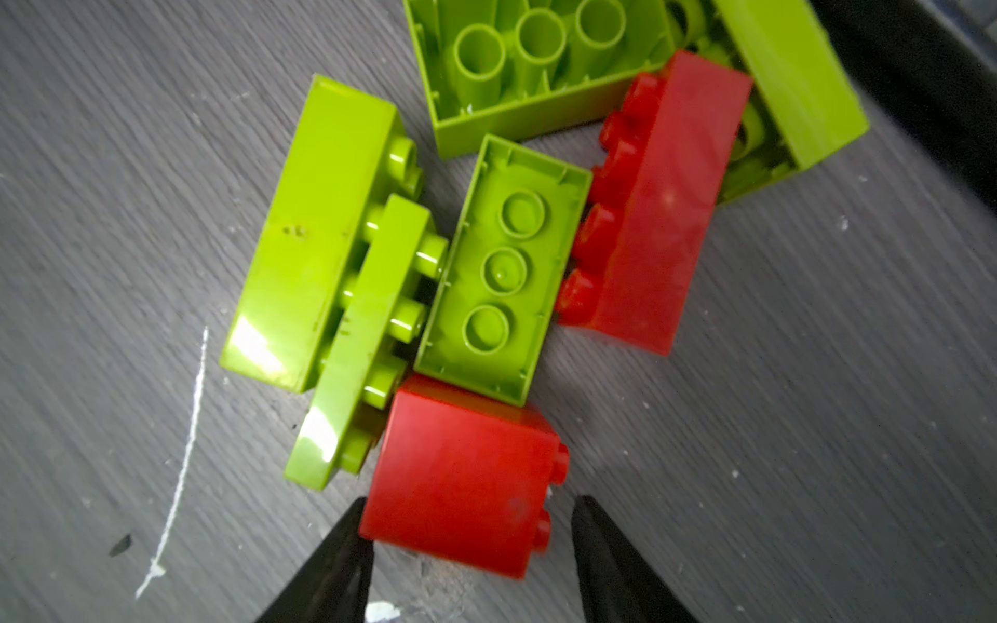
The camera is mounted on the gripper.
Q: Operator question: how far should I jog the arm left/right and up/down to center on the longer red brick seen at <651, 216>? Measure in mm.
A: right by 41 mm; up by 70 mm
Q: quick one: wrist camera frame, up or down for the fingers to point at the square red brick seen at <463, 475>
A: up
Q: How much farther forward along the approach axis is the longer red brick seen at <651, 216> than the fingertips? Measure in mm.
A: 19 mm
